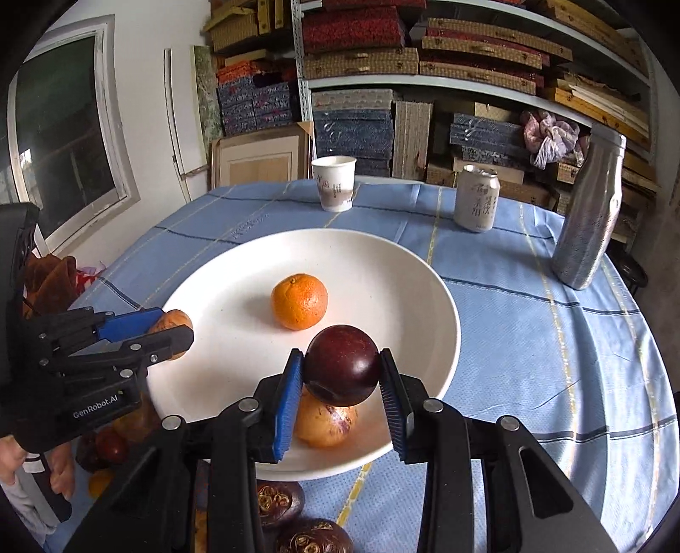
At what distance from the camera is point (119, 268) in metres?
0.33

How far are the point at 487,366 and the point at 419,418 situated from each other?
15.0 cm

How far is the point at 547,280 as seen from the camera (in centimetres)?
25.5

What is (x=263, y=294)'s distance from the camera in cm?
25.6

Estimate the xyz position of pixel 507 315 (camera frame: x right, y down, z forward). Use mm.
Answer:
(164, 25, 222)

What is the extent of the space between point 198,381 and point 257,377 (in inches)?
1.98

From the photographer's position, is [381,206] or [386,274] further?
[381,206]

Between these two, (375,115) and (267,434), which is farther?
(375,115)

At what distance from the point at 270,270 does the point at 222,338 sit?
96mm

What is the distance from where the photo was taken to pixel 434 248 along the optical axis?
12.53 inches

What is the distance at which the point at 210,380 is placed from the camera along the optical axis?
179mm

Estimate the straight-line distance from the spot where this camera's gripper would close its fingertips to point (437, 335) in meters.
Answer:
0.09

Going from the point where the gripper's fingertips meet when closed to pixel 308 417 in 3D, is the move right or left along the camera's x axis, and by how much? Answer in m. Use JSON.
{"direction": "left", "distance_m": 0.019}

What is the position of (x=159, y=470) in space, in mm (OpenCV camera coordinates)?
(-45, 45, 41)

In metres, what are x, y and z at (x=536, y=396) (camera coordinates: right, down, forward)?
(0.155, 0.084, 0.153)

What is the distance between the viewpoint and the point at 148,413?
0.14 meters

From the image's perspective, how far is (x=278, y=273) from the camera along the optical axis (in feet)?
0.92

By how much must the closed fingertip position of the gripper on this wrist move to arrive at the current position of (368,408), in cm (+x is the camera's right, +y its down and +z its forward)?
(1.6, 4.1, 3.1)

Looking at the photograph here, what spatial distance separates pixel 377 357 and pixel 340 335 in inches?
0.76

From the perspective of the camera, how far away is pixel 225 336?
21.8 cm

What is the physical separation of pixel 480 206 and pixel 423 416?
1.112 feet

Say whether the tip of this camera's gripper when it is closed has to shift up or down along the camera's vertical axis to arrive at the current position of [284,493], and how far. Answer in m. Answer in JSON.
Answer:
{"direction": "down", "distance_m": 0.075}

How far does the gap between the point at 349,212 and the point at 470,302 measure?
253 millimetres

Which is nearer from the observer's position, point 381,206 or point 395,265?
point 395,265

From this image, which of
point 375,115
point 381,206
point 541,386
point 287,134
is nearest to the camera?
point 541,386

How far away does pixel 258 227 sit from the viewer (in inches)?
15.72

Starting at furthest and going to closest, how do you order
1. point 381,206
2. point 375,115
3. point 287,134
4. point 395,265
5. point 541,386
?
point 287,134 > point 375,115 > point 381,206 > point 395,265 > point 541,386
